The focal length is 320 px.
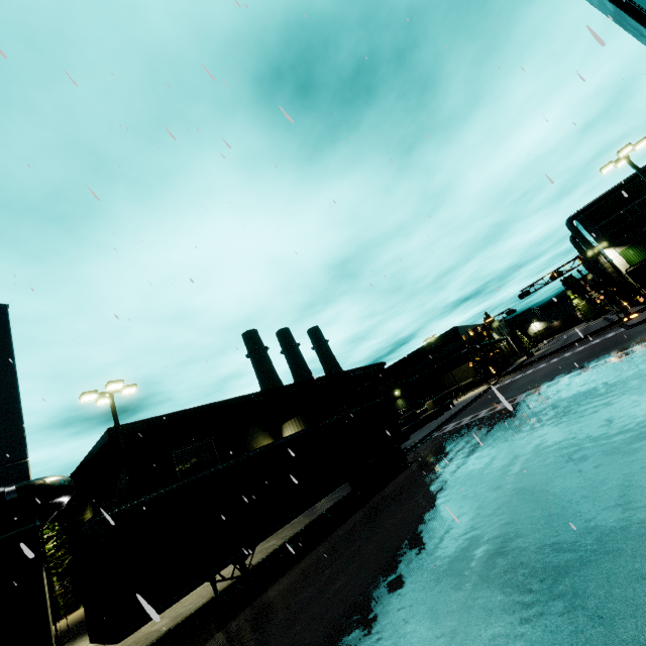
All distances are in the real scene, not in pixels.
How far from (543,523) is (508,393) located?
25.3 meters

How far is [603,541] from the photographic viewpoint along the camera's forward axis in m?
4.92

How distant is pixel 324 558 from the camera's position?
10.3m

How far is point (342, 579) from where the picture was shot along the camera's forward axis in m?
8.10

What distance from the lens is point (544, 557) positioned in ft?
17.1

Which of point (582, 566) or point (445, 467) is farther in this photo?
point (445, 467)

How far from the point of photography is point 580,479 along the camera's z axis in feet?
23.3

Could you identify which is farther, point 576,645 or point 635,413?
point 635,413

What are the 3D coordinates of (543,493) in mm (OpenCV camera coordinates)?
(5017, 3869, 7348)

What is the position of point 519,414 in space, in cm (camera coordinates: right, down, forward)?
(1044, 486, 1717)

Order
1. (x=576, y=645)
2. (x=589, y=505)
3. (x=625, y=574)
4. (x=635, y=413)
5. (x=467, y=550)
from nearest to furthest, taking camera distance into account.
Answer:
(x=576, y=645)
(x=625, y=574)
(x=589, y=505)
(x=467, y=550)
(x=635, y=413)

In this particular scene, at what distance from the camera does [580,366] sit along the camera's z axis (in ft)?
74.1

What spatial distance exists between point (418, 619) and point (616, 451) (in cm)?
607

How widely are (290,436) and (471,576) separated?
30.1ft

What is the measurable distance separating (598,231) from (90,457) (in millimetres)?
65849

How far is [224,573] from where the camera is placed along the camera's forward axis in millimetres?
13594

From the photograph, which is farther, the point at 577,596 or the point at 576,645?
the point at 577,596

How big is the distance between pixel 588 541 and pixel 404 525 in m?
5.57

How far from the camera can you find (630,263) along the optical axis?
144 ft

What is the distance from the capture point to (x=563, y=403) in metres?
14.7

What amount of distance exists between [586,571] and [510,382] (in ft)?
124

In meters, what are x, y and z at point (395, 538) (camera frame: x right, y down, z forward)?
(2.02, 6.02, 9.02)

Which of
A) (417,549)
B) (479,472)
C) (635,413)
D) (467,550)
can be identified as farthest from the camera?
(479,472)
